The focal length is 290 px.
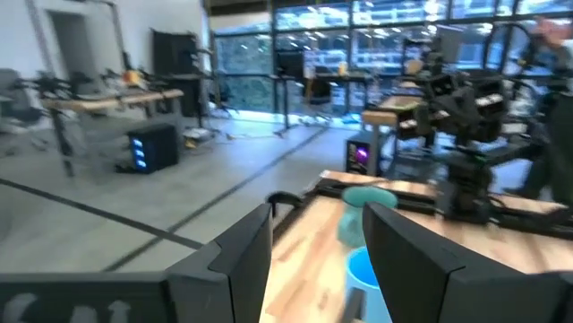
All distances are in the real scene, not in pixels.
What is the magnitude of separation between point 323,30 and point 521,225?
454.7 centimetres

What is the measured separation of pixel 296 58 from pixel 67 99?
295.9 cm

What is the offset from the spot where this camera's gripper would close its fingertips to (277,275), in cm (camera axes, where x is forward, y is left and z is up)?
(40.6, 3.2, -17.9)

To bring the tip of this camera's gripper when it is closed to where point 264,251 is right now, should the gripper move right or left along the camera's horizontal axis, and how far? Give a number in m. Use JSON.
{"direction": "left", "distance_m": 0.018}

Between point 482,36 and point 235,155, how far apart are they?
3465mm

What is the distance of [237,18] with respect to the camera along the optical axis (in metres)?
5.057

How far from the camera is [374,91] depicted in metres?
4.334

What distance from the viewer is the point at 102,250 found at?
197.4cm

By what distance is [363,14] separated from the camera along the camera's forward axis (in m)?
4.283

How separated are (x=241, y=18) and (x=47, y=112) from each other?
3317 millimetres

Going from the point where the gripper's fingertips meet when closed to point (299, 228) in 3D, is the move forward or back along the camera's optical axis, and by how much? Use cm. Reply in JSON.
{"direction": "forward", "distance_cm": 55.0}

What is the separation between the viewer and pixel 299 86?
5027mm

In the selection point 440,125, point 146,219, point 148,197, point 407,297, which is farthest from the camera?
point 148,197

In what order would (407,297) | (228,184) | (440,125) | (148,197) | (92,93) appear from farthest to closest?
(92,93), (228,184), (148,197), (440,125), (407,297)

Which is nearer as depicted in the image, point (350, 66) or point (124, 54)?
point (124, 54)

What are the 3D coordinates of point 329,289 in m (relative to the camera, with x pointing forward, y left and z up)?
(0.483, -0.066, -0.208)

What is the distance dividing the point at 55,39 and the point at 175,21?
1681mm

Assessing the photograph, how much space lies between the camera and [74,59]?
3.877 m

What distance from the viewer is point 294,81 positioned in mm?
4654

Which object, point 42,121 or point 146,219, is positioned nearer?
point 146,219

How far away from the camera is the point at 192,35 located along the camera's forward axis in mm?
4363

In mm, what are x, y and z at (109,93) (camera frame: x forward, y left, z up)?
(3201, 2001, 785)

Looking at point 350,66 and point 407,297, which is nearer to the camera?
point 407,297

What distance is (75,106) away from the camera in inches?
110.69

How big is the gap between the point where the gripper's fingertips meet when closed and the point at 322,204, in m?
0.671

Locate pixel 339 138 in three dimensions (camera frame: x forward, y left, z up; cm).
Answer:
(459.1, -79.4, 40.7)

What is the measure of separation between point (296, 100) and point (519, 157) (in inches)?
184.12
